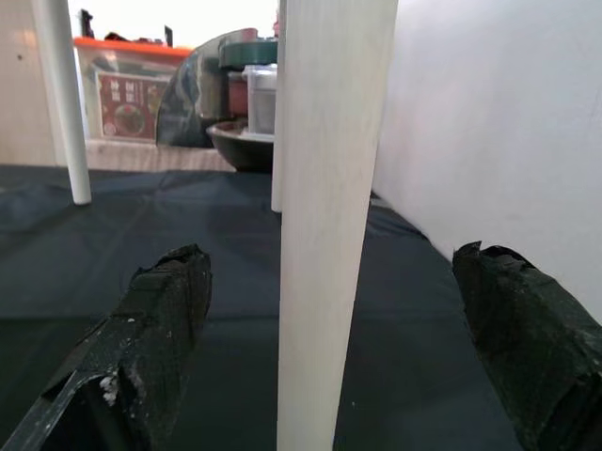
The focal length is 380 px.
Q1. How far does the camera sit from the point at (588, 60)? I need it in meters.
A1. Depth: 0.298m.

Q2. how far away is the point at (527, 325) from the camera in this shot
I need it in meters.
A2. Looks like 0.073m.

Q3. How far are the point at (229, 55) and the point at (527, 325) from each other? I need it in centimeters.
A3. Close to 85.2cm.

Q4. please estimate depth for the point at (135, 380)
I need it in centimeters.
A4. Its depth is about 6.3cm.

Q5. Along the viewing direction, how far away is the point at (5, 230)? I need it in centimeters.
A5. Roughly 46.5cm.

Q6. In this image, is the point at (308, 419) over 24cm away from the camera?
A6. No

